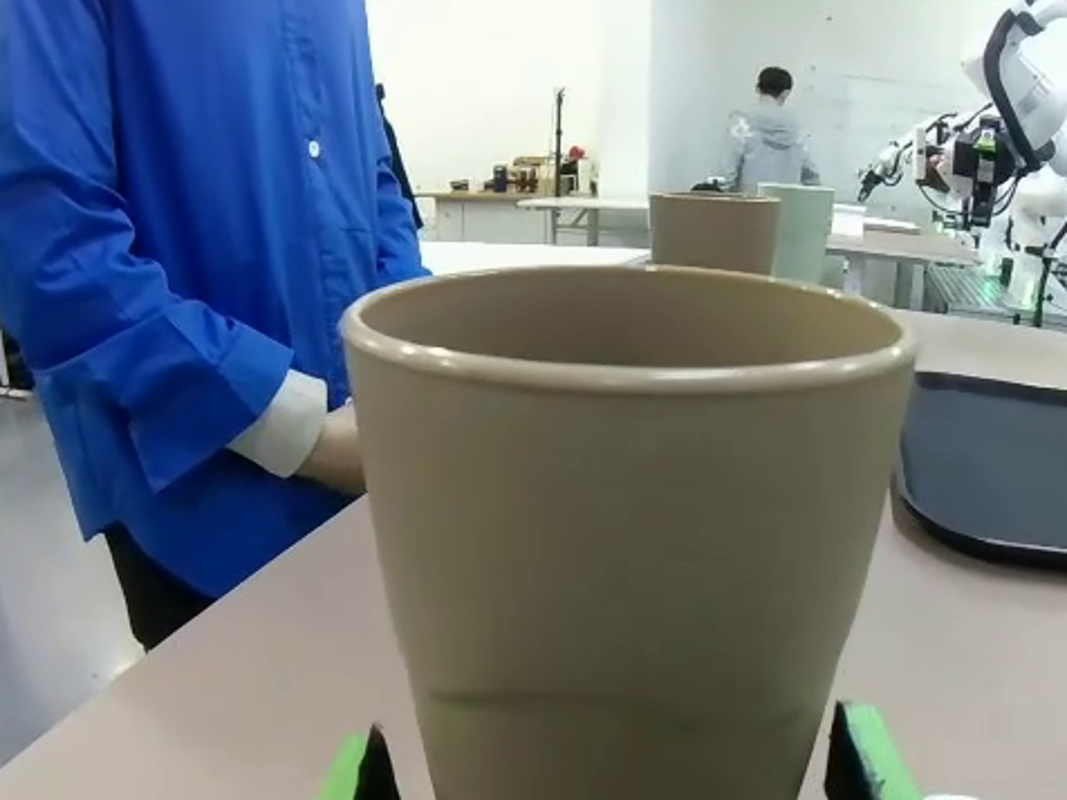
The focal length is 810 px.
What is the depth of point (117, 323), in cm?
44.2
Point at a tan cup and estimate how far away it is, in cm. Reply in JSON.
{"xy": [725, 231], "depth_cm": 47.8}
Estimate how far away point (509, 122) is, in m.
3.87
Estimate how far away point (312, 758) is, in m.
0.24
